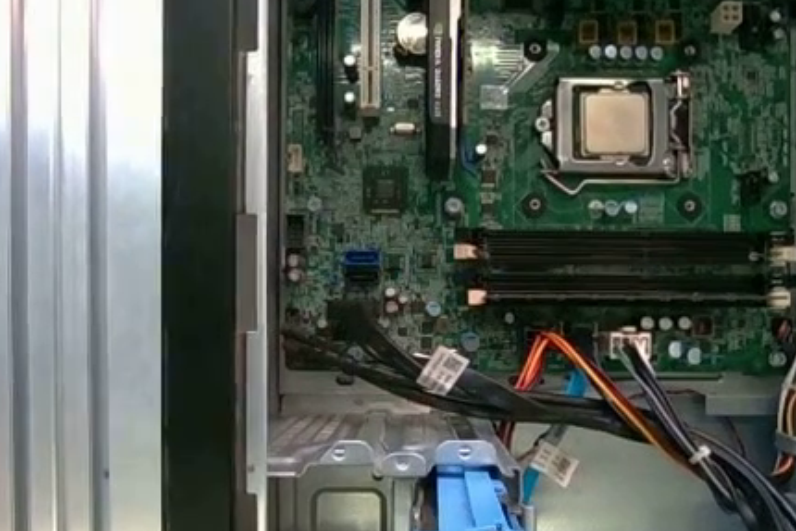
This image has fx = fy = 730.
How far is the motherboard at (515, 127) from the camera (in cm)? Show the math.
Physical span ≈ 24.5 cm
Edge pixels: (286, 127), (791, 127)
Span in pixels = 791 − 286 = 505 px
Depth = focal length × physical span ÷ span in pixels = 730 × 24.5 ÷ 505 = 35.4 cm
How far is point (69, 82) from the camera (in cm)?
36.4
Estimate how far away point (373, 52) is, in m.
0.341
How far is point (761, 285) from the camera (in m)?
0.344
